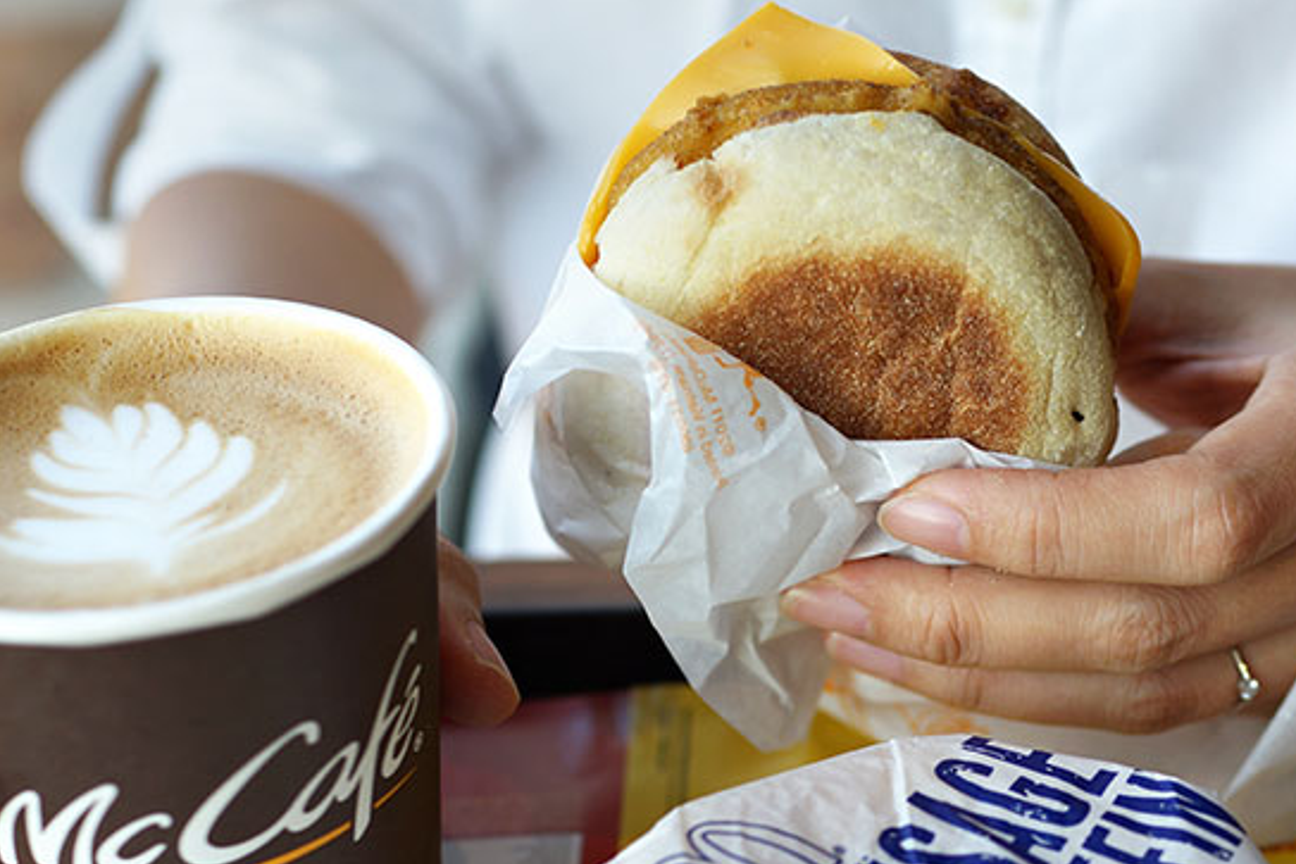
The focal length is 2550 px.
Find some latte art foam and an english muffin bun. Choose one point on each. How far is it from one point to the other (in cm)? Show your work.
Latte art foam: pixel (134, 489), depth ~ 42.8 cm
English muffin bun: pixel (882, 258), depth ~ 45.4 cm
Offset across the image ~ 13.5 cm
Depth offset = 45.4 - 42.8 = 2.6 cm
Straight-line distance = sqrt(offset across the image**2 + depth offset**2) = sqrt(13.5**2 + 2.6**2) = 13.7 cm
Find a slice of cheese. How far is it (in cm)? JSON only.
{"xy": [804, 65], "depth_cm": 47.7}
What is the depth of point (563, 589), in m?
0.592
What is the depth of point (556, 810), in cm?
54.7
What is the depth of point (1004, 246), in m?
0.453
